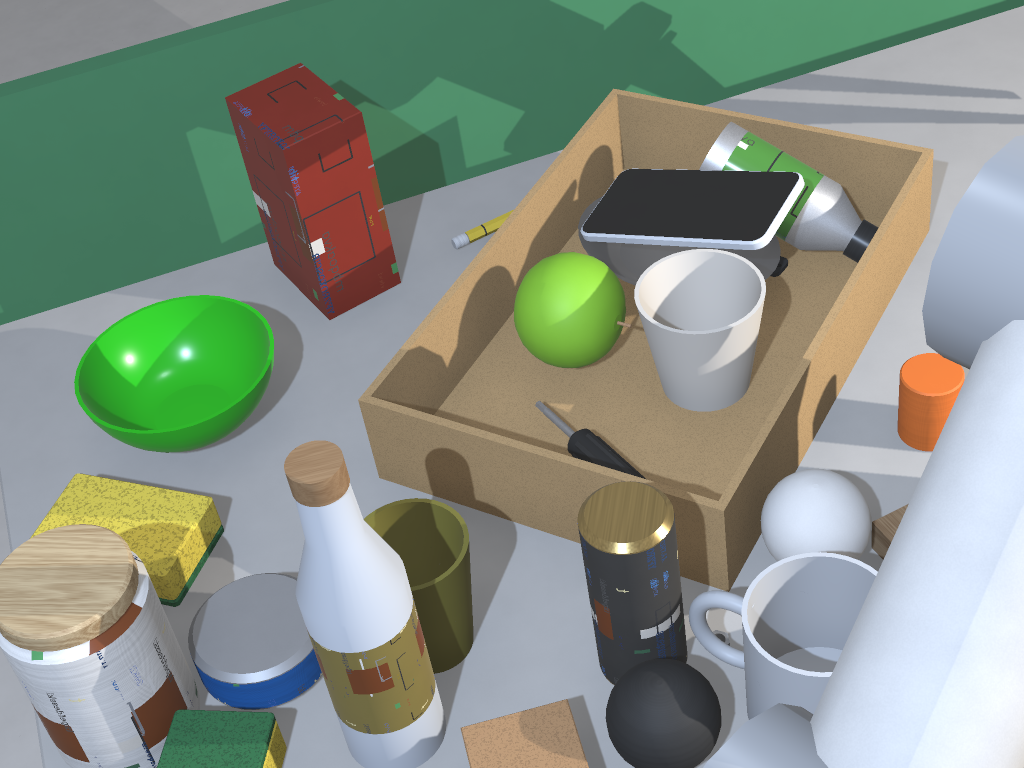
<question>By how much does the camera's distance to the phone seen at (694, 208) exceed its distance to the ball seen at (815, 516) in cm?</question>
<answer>Approximately 19.6 cm</answer>
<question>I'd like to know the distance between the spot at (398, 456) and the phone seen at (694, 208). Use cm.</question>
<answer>Approximately 27.8 cm</answer>
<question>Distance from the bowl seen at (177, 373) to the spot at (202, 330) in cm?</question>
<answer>Approximately 3.7 cm</answer>
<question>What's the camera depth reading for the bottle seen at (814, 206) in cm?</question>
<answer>Approximately 118.8 cm</answer>
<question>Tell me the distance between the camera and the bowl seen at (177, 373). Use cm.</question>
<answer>Approximately 121.9 cm</answer>
